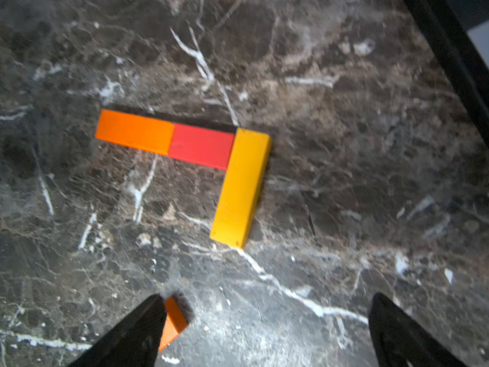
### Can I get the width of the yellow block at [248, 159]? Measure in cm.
3.1 cm

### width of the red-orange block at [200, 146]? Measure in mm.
30 mm

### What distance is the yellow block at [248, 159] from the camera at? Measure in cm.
17.7 cm

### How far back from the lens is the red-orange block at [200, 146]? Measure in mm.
188 mm

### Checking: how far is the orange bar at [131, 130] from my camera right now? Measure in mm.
206 mm

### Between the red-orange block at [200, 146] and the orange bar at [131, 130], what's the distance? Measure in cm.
7.7 cm

